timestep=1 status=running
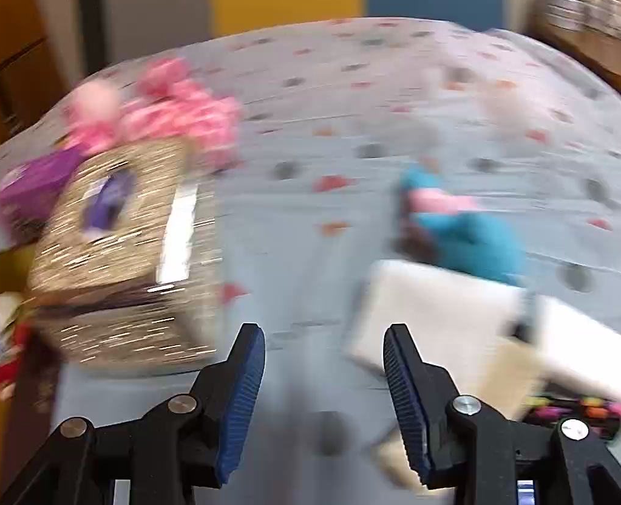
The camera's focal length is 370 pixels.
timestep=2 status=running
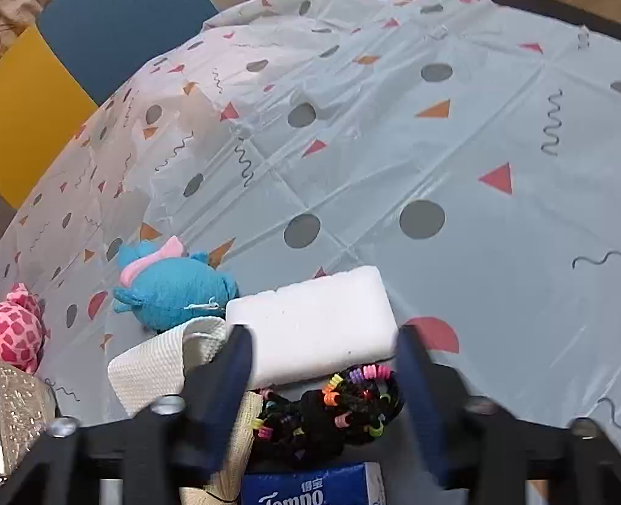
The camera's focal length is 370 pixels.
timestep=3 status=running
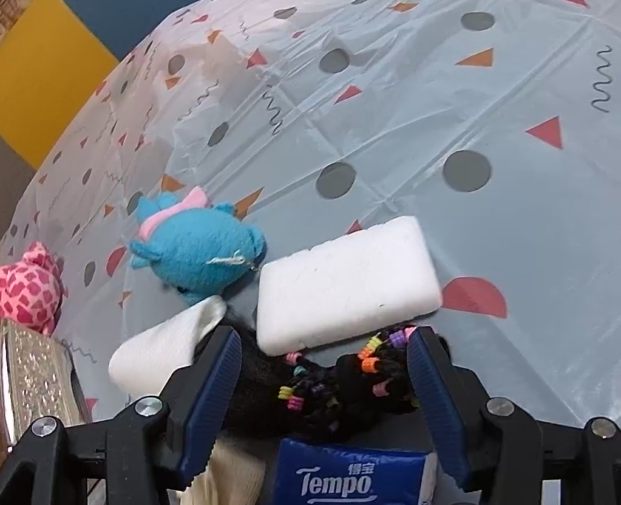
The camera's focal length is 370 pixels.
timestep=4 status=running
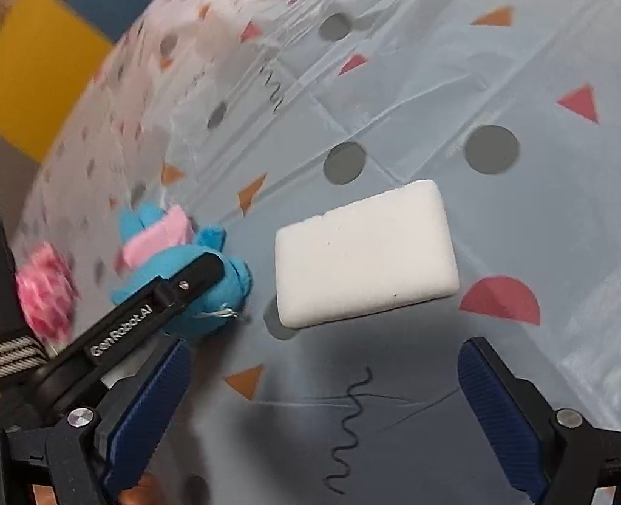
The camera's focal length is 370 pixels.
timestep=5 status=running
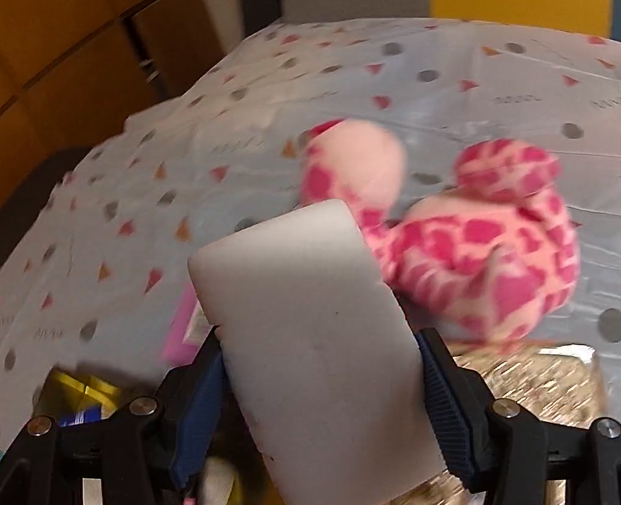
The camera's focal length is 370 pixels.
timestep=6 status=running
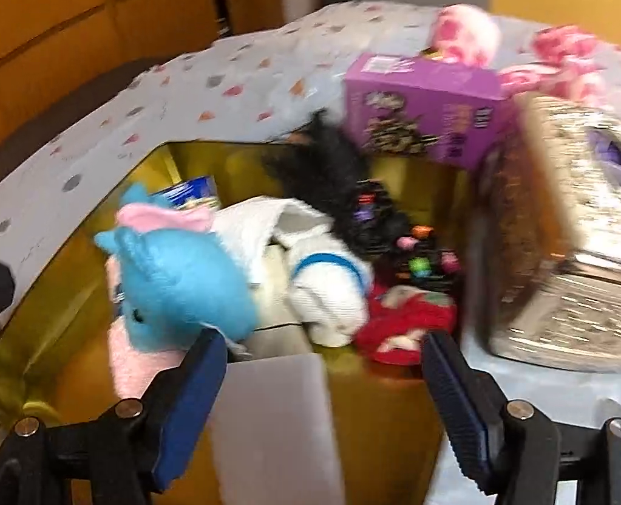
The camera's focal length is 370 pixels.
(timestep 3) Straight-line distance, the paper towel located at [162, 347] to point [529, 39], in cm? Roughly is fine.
Just about 35 cm.
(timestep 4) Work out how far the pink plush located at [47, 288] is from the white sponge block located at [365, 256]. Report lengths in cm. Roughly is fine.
approx 39 cm
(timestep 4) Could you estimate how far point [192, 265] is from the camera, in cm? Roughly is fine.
Its depth is about 20 cm.
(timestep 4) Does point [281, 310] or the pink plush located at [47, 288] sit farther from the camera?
The pink plush located at [47, 288], by depth.
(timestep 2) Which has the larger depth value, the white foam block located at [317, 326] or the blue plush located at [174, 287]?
The blue plush is deeper.
